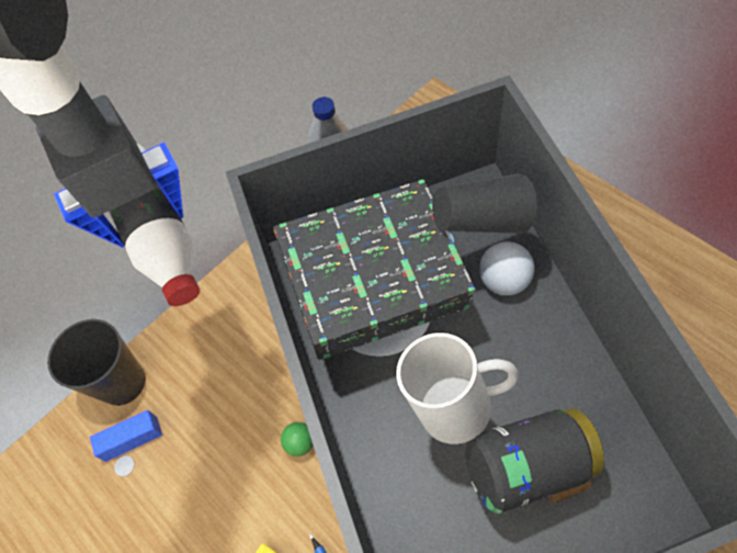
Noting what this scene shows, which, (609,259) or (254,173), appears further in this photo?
(254,173)

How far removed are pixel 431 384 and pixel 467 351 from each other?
104 mm

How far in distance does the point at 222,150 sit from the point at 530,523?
147.0cm

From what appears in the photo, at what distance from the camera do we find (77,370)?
0.85 m

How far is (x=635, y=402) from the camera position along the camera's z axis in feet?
2.69

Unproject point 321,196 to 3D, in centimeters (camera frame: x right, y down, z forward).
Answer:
(-6.6, -11.4, 93.5)

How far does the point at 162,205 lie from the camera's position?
59.3 cm

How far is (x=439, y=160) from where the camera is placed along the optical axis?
961 mm

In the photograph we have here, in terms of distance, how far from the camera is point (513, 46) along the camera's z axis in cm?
201.6

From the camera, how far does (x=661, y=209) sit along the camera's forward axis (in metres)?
1.69

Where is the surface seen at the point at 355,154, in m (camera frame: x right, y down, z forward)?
(-0.017, -0.165, 0.883)

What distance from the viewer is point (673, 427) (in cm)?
74.5

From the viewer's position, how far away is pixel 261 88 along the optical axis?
2.03 meters

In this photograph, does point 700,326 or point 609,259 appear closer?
point 609,259

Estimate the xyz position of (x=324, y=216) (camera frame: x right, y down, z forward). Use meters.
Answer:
(-0.054, -0.074, 0.804)

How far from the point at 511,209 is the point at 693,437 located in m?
0.32

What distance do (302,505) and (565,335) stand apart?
405 millimetres

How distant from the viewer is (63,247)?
1.81 meters

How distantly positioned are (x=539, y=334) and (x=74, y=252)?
54.83 inches

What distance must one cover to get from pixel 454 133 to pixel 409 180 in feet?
0.33
